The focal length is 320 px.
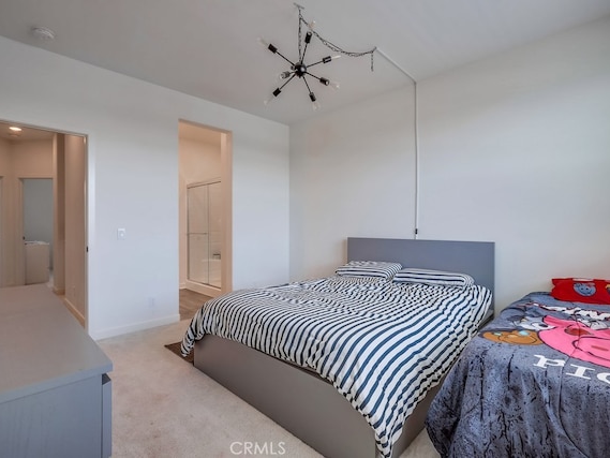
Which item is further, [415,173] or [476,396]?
[415,173]

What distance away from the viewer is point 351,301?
2.45m

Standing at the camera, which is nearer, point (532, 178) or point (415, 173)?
point (532, 178)

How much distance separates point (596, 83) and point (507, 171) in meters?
0.88

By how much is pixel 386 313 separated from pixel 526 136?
7.14 ft

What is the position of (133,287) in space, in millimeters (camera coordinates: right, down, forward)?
(-1893, 651, 3544)

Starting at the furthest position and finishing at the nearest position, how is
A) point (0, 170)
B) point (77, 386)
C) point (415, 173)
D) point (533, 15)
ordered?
point (0, 170), point (415, 173), point (533, 15), point (77, 386)

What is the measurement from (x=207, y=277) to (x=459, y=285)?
13.5 feet

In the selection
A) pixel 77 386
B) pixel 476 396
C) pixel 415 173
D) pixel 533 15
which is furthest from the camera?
pixel 415 173

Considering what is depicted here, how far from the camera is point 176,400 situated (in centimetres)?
219

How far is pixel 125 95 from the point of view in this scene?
3456mm

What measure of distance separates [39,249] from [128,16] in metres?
6.04

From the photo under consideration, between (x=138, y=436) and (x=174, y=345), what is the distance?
135 cm

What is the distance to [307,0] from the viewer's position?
229 centimetres

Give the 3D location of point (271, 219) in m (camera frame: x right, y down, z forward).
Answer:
(-0.50, -0.15, 4.89)

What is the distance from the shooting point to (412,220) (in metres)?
3.69

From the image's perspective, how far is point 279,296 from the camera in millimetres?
2583

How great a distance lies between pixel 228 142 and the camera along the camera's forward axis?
14.5 ft

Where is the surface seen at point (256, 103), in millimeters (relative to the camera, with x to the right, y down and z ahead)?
(-629, -1644, 4191)

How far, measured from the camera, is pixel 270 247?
488cm

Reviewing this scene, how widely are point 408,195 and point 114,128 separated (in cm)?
331

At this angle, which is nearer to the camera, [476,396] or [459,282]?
[476,396]

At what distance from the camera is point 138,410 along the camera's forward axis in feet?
6.78
